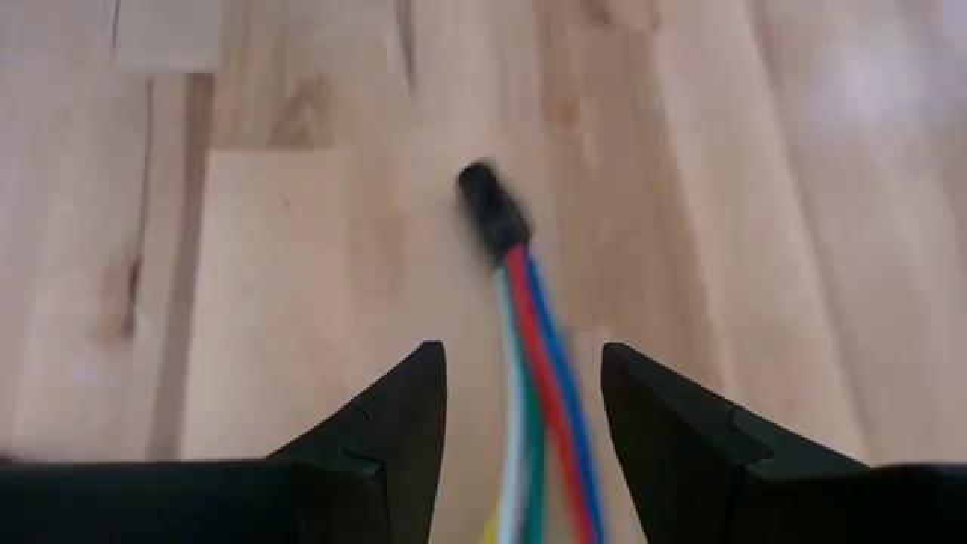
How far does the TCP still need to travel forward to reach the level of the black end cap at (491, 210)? 3 in along the approach axis.
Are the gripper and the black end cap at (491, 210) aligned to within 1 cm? no
